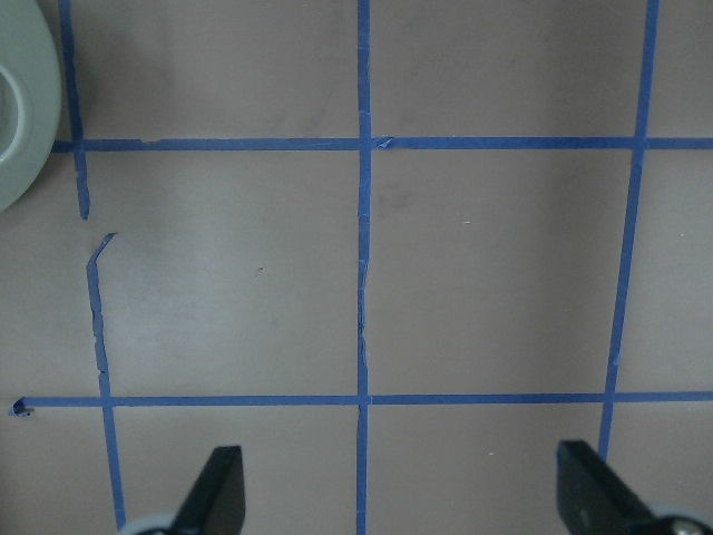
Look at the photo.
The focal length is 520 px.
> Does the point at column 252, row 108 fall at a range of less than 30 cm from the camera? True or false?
False.
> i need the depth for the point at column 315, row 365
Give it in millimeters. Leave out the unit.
489
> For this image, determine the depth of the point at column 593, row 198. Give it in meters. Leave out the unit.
0.455
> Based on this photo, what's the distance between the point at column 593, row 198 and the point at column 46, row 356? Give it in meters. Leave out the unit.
0.520
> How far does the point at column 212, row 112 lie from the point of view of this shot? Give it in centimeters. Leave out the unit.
43.5
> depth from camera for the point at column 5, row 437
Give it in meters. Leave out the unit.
0.501
